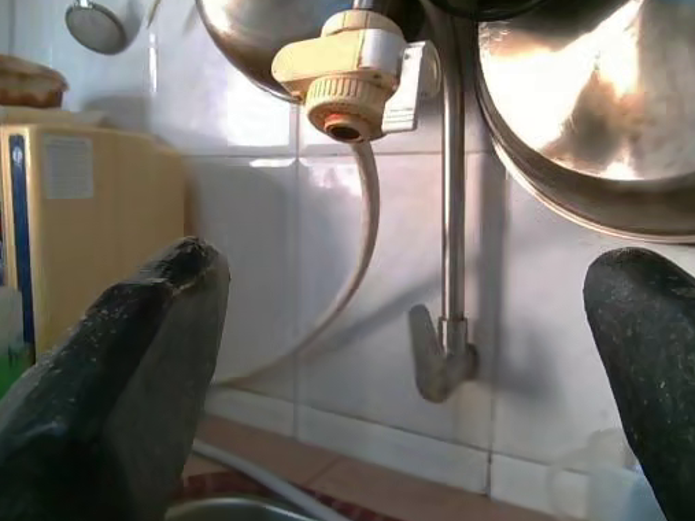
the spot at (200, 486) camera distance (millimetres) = 466
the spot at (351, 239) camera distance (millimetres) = 490
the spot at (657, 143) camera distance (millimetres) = 296
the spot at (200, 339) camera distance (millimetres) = 84
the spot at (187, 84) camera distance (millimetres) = 573
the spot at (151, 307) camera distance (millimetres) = 70
